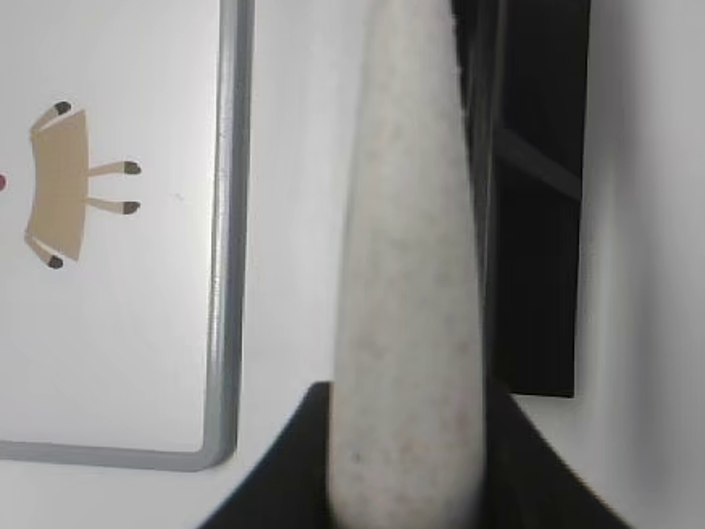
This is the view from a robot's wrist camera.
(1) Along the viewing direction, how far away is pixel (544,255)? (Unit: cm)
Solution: The camera is 29.8 cm from pixel (544,255).
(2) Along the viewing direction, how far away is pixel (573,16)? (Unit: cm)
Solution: The camera is 29.9 cm from pixel (573,16).
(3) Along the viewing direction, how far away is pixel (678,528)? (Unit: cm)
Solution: The camera is 29.3 cm from pixel (678,528).
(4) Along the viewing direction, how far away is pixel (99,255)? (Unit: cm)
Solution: The camera is 33.6 cm from pixel (99,255).
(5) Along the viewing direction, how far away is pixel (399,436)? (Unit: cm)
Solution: The camera is 8.1 cm from pixel (399,436).
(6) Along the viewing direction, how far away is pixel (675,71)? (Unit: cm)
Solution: The camera is 29.5 cm from pixel (675,71).
